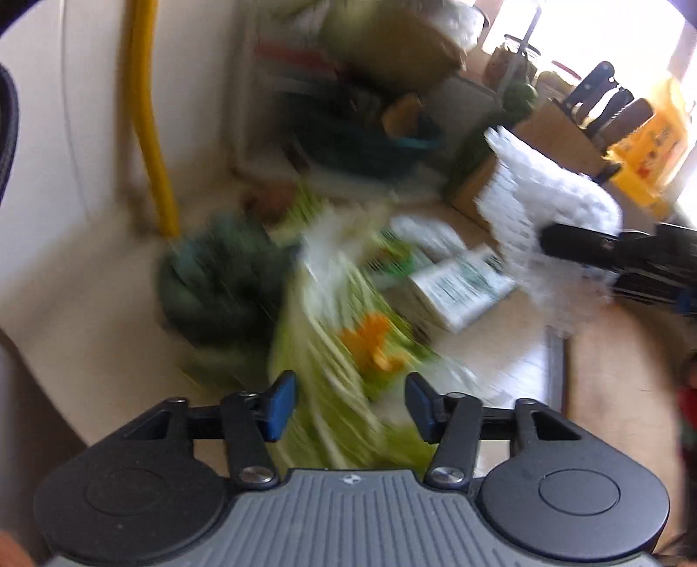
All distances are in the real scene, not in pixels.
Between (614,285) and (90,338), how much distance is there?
35.5 cm

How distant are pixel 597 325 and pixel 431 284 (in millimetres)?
298

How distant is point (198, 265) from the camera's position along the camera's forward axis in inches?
7.97

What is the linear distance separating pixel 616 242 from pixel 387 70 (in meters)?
0.295

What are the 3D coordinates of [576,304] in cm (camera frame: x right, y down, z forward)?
(12.2, 0.2, 14.5)

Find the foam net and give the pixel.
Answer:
[545,210]

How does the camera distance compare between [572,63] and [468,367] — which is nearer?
[468,367]

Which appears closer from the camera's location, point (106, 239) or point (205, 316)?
point (205, 316)

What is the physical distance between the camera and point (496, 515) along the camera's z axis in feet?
0.154

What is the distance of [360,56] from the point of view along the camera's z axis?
0.922 ft

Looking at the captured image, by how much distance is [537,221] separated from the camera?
14.6cm

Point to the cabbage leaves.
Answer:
[340, 332]

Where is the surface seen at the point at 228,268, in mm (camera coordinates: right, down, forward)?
(-79, -21, 210)

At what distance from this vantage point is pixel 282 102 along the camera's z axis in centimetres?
36.8

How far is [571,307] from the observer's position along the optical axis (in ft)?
0.484

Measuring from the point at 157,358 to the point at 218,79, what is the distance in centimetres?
27.4

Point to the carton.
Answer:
(462, 288)

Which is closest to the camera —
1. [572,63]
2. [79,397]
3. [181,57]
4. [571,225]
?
[571,225]

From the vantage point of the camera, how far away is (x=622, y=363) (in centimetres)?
34.2

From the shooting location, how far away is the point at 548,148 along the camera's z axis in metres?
0.327
